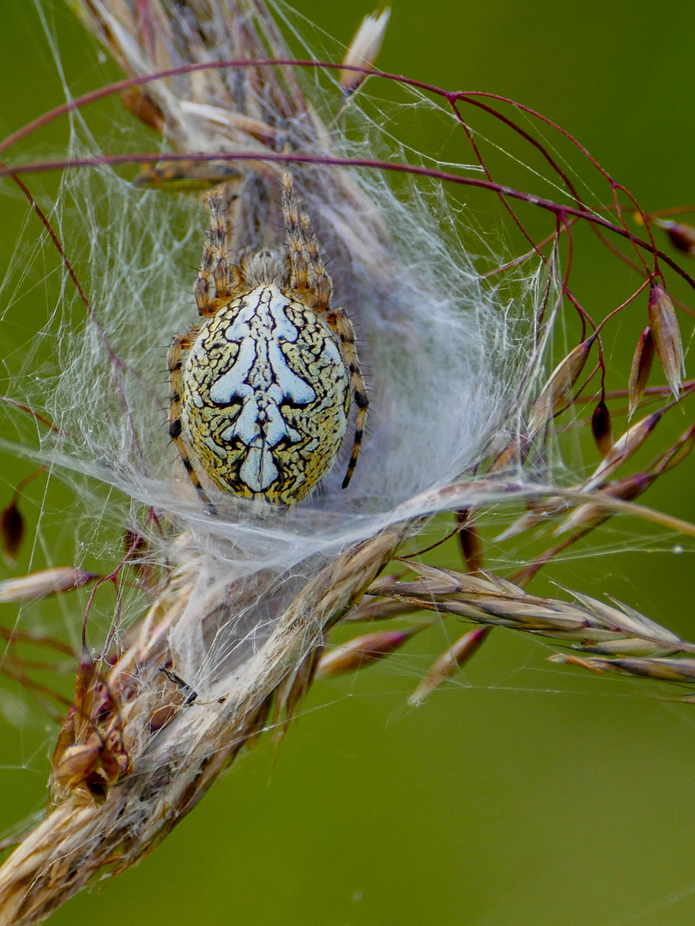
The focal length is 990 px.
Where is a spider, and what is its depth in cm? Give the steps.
Pixel: (266, 369)
Endpoints: (263, 499), (286, 171)
Size in pixels = sqrt((286 - 263)**2 + (499 - 171)**2) = 329 px
True size ~ 1.5 cm
Depth = focal length * true size / size in pixels = 990 * 1.5 / 329 = 4.5 cm
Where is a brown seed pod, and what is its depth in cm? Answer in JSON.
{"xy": [667, 336], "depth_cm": 3.8}
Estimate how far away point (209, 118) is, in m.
0.05
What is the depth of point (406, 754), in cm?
5.7
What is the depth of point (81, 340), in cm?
5.1
